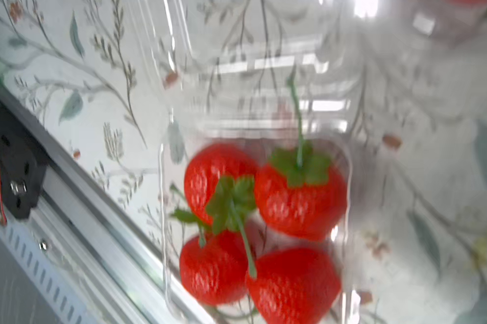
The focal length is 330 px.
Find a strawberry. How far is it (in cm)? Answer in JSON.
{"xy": [295, 289], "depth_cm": 14.3}
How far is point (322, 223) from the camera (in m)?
0.14
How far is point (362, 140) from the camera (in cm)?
15.0
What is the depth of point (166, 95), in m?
0.20
